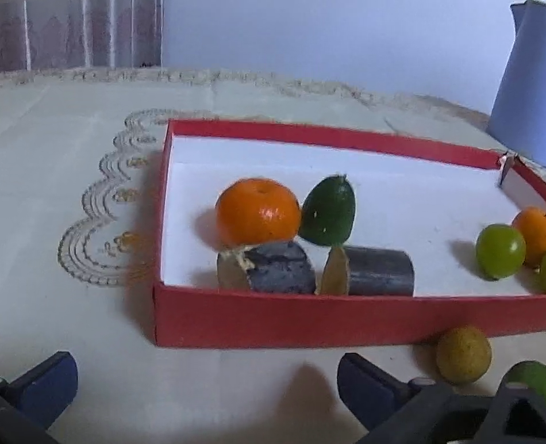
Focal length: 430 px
The camera's distance to the shallow red cardboard box at pixel (335, 320) comes out to 165 millimetres.
The depth of the small round yellow-brown fruit at pixel (462, 355) is 163 millimetres.
Looking through the camera, the dark green cone-shaped fruit at pixel (329, 210) is about 230 millimetres away.
The Euclidean distance from the smaller mandarin at pixel (537, 234) to the small round yellow-brown fruit at pixel (462, 355) measures 144 millimetres.
Pixel (250, 413) appears at a camera distance of 143 millimetres.
Pixel (365, 180) is at a depth of 329 millimetres.
The z-distance from the camera to the big orange mandarin at pixel (258, 219) is 209 millimetres.
